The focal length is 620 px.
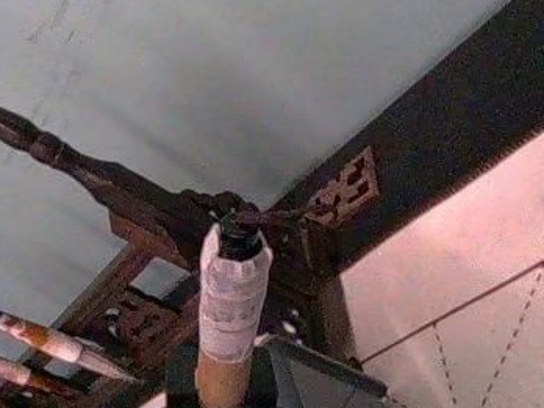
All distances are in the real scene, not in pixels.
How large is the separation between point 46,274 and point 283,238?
9.37 inches

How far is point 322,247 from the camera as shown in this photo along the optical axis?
328mm

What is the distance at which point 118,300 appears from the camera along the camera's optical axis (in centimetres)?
29.9

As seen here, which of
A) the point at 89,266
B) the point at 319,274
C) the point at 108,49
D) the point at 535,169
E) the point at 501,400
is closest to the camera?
the point at 501,400

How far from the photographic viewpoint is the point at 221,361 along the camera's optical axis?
0.479 feet

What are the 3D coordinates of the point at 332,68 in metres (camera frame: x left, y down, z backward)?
(-0.033, -0.076, -0.348)

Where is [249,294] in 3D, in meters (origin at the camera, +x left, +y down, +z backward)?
(0.005, 0.019, -0.132)

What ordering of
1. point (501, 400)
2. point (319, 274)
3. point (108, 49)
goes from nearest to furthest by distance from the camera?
point (501, 400) → point (319, 274) → point (108, 49)

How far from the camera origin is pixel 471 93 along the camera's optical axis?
1.017 ft

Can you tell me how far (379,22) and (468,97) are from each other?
61mm

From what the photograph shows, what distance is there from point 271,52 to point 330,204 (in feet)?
0.298

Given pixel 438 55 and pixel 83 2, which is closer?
pixel 83 2

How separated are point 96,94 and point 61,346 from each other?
14.6 cm

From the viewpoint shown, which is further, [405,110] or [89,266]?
[89,266]

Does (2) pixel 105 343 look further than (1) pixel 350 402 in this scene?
Yes

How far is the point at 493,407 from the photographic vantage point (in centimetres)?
22.6

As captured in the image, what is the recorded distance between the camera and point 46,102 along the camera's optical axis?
1.162ft

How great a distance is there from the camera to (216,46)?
1.096ft

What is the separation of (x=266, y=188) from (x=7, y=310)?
0.847ft

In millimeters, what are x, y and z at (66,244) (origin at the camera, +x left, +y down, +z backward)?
(153, 31, -446)

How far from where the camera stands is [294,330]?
0.908ft

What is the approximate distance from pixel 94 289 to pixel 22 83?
137 millimetres

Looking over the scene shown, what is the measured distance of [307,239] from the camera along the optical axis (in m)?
0.324
